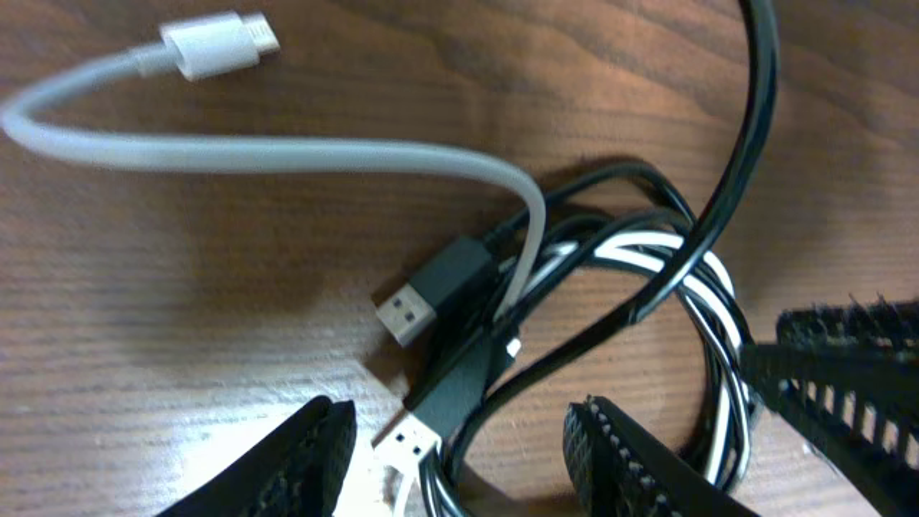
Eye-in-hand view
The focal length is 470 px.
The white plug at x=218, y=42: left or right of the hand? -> left
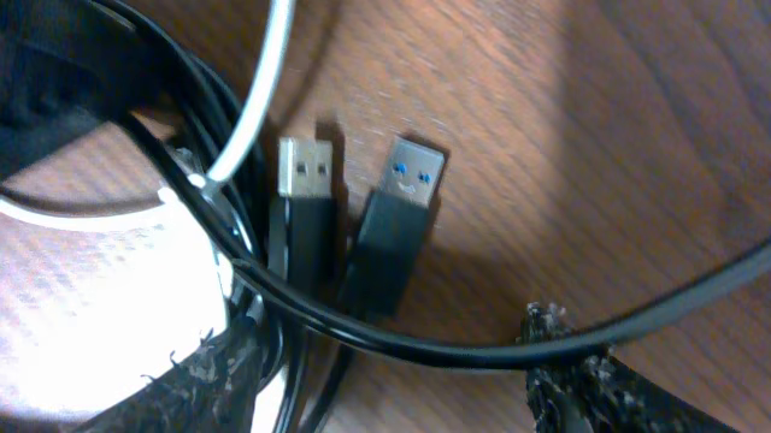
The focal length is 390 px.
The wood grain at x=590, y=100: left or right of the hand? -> right
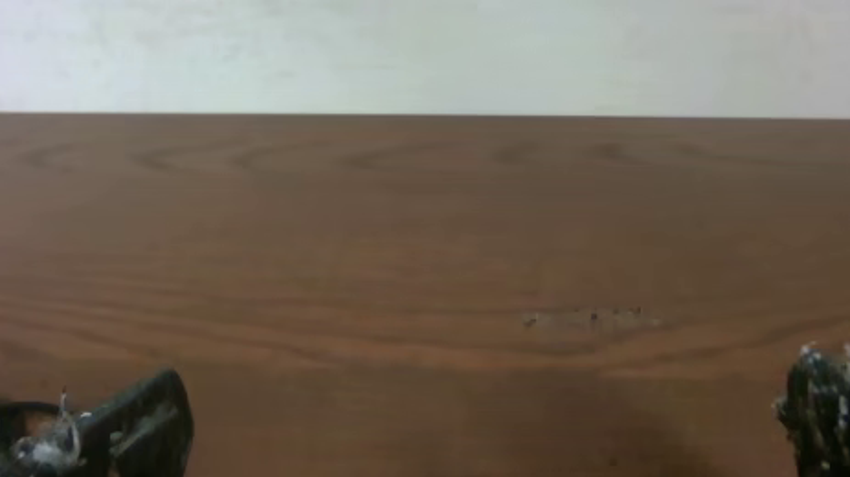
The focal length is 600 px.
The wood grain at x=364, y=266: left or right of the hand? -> left
